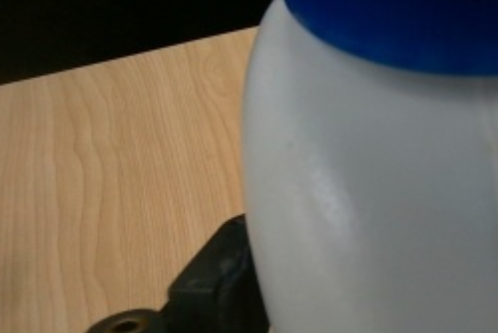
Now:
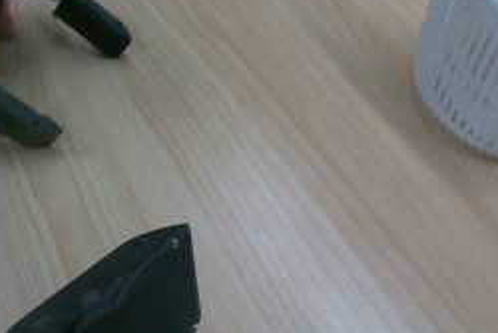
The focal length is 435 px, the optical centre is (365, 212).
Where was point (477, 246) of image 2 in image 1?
out of view
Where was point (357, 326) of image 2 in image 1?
out of view
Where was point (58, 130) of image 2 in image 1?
moved
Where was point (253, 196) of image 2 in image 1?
out of view
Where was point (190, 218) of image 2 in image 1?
out of view
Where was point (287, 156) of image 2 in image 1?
out of view
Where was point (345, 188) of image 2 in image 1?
out of view
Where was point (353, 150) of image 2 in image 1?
out of view
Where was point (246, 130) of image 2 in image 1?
out of view
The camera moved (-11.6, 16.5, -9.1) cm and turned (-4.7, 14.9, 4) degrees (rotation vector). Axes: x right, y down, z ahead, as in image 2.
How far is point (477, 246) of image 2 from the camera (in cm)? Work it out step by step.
Match in image 1: out of view, so can't triangulate
Depth by eye: about 23.7 cm
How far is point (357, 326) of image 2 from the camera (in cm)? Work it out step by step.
Match in image 1: out of view, so can't triangulate
Depth by eye: about 20.3 cm
